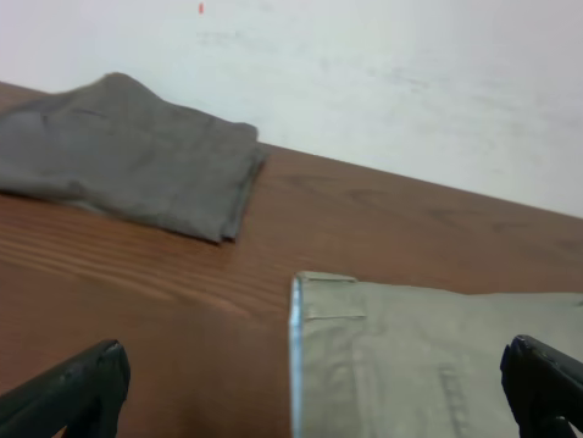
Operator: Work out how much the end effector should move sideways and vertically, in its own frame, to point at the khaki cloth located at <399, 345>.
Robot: 2.7 inches to the right and 6.5 inches down
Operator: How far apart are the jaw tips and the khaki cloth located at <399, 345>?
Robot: 9.9 inches
